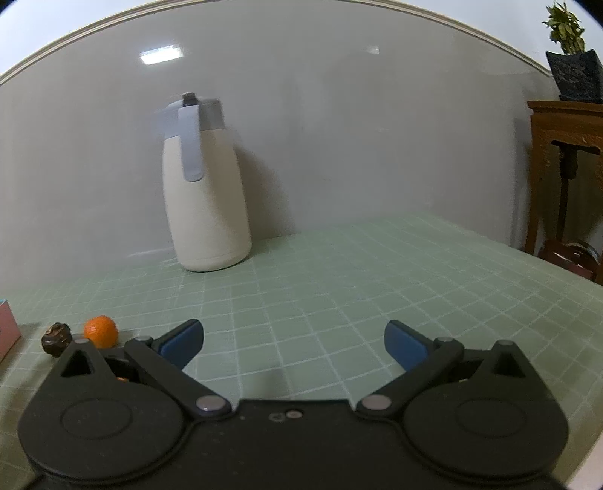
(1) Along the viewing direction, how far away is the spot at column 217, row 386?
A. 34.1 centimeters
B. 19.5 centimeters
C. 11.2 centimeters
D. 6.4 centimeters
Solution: B. 19.5 centimeters
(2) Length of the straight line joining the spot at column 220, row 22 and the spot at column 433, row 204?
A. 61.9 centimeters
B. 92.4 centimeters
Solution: A. 61.9 centimeters
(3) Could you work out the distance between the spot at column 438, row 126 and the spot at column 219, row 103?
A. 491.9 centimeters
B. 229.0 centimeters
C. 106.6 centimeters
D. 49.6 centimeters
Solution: D. 49.6 centimeters
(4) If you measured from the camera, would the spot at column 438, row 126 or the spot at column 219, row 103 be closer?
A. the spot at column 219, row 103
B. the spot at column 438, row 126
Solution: A. the spot at column 219, row 103
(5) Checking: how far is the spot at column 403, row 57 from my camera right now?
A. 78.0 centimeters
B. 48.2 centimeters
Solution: B. 48.2 centimeters
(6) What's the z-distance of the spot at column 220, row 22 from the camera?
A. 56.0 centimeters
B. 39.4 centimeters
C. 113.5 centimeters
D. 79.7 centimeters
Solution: B. 39.4 centimeters
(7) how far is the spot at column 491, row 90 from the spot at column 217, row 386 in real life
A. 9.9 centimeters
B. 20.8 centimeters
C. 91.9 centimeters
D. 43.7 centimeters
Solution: C. 91.9 centimeters
